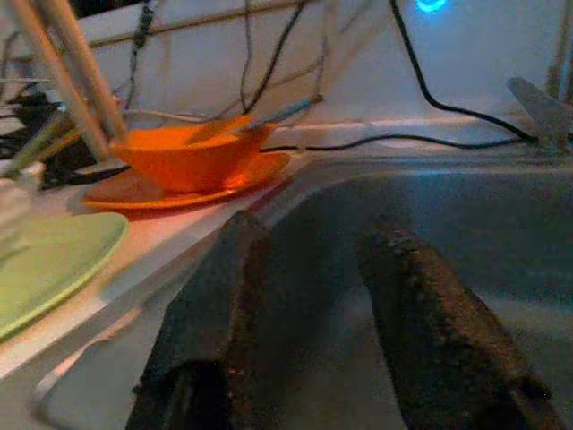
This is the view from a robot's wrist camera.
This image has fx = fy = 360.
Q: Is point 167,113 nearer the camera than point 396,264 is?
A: No
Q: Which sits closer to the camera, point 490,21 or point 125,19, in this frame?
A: Point 490,21
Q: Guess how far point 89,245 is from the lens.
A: Approx. 243 millimeters
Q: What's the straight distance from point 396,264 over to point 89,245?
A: Approx. 229 millimeters
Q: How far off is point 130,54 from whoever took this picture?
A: Approx. 599 millimeters
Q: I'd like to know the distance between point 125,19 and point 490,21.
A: Approx. 512 millimeters
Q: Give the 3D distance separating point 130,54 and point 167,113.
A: Approx. 118 millimeters
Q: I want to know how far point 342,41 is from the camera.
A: Approx. 451 millimeters
